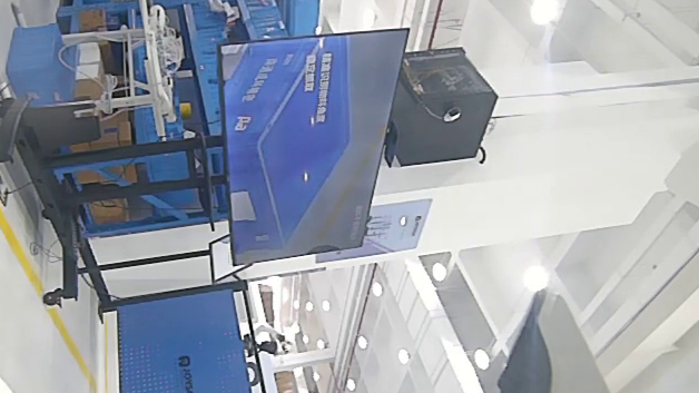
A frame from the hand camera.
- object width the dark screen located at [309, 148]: 0.79m.
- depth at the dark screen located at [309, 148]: 2.57m.
